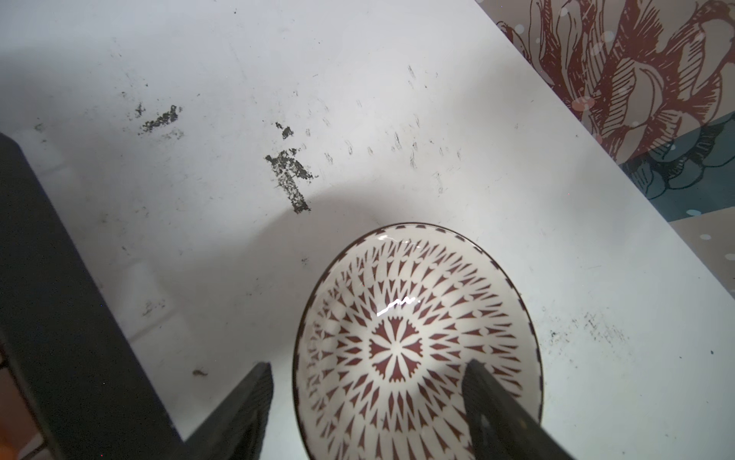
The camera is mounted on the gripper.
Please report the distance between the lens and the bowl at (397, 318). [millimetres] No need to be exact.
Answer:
About 158mm from the camera.
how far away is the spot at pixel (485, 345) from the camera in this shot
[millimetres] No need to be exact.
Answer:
139mm.
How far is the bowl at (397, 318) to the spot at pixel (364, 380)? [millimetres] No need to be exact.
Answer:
The distance is about 37mm.
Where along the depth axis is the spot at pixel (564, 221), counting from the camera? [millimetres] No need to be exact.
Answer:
Its depth is about 228mm.
